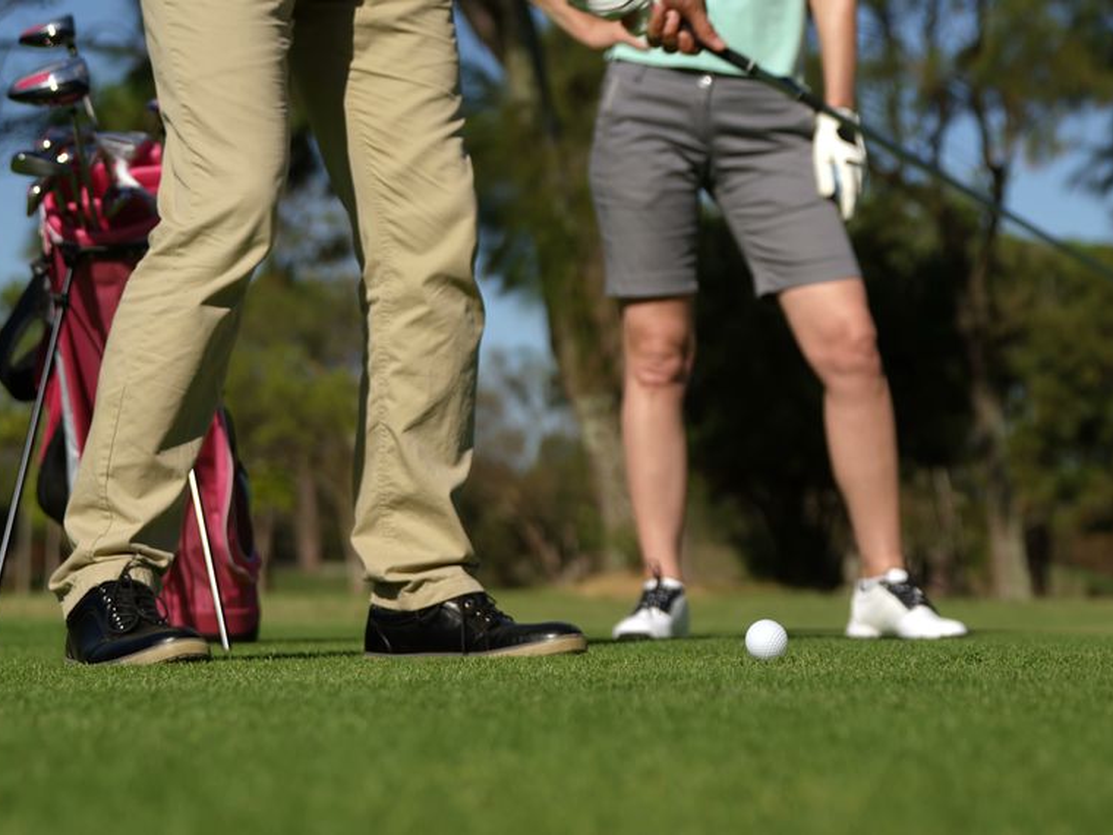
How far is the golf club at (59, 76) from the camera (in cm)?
402.3
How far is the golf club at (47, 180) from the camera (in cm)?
408.2
